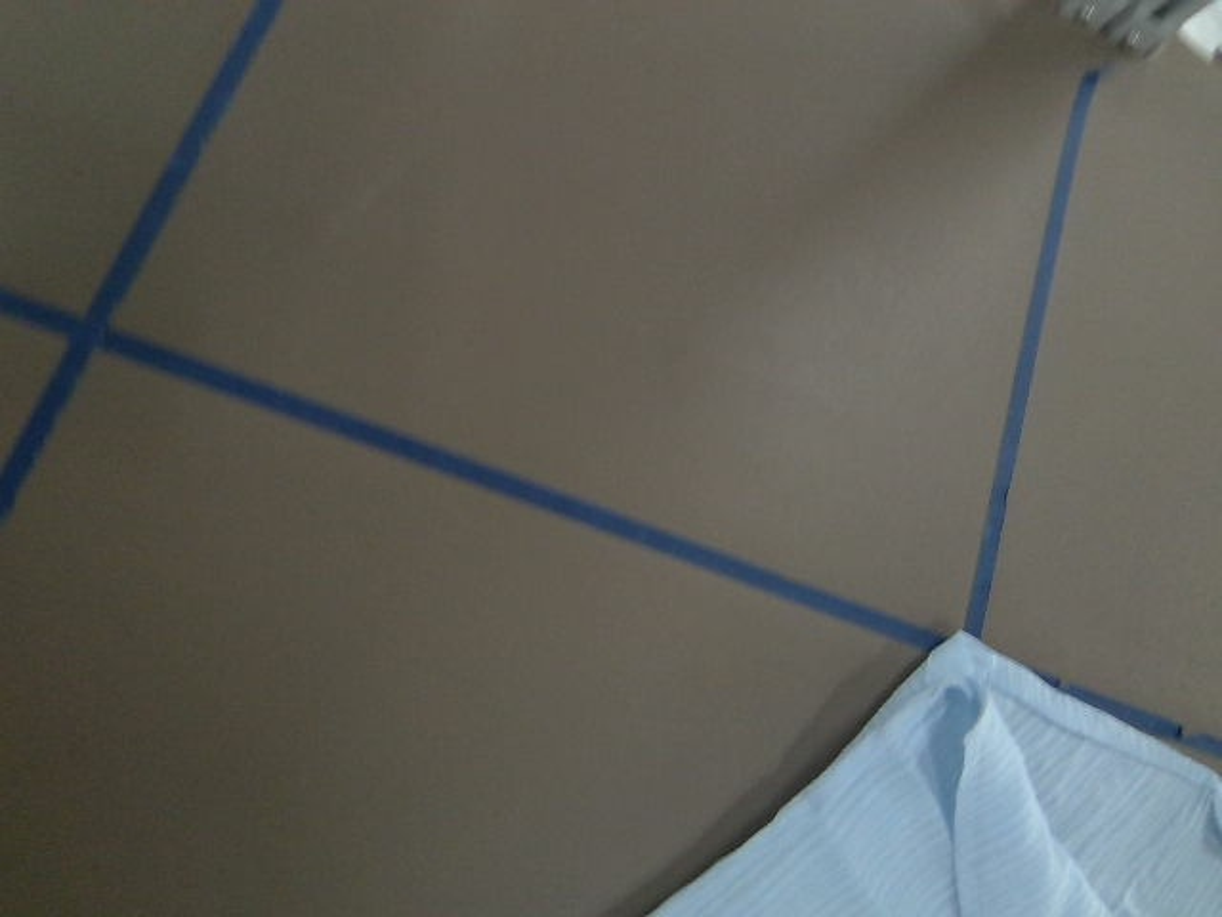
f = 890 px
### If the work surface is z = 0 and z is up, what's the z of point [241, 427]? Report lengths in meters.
Its height is 0.000 m.

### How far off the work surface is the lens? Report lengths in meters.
The camera is at 0.363 m.

